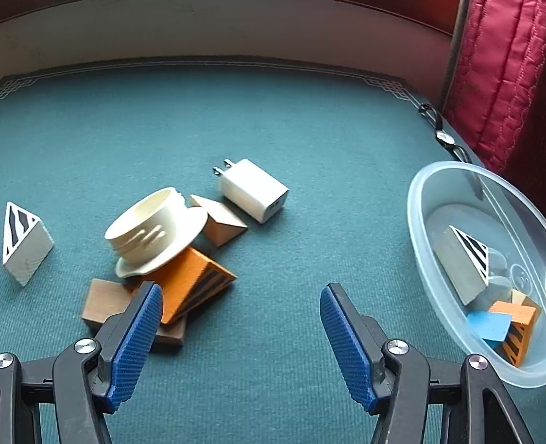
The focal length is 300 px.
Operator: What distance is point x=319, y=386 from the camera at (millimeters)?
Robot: 149mm
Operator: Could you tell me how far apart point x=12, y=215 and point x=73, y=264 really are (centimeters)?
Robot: 5.8cm
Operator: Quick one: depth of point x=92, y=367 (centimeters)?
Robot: 6.4cm
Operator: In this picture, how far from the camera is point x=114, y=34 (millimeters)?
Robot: 353mm
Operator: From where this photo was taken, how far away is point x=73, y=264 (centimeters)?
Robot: 16.8cm
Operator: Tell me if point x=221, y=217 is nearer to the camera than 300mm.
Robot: Yes
